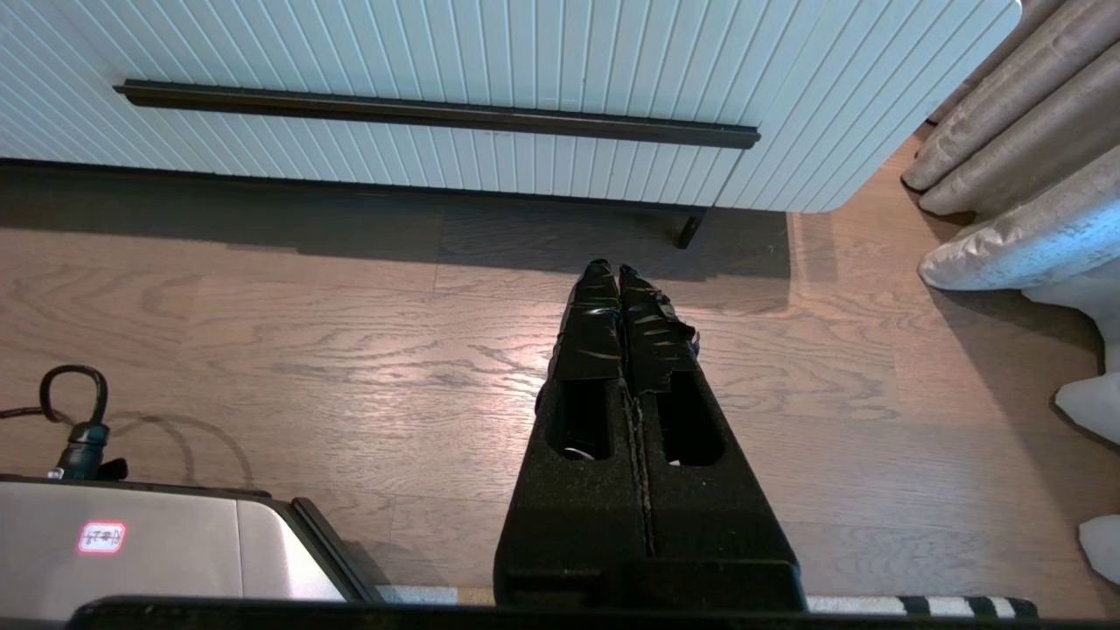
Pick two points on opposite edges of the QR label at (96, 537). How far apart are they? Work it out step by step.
Actual size ≈ 3.2 cm
Endpoints: (80, 537), (123, 538)
Apparent size = √((123 - 80)² + (538 - 537)²) = 43 px
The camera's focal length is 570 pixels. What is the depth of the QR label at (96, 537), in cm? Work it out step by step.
Distance from the camera = focal length × actual size / apparent size = 570 × 3.2 / 43 = 42.4 cm
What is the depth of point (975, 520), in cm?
66.9
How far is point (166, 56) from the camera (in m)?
0.486
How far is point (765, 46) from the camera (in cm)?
44.4
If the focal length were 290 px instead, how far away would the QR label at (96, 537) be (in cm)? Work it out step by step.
Distance from the camera = focal length × actual size / apparent size = 290 × 3.2 / 43 = 21.6 cm
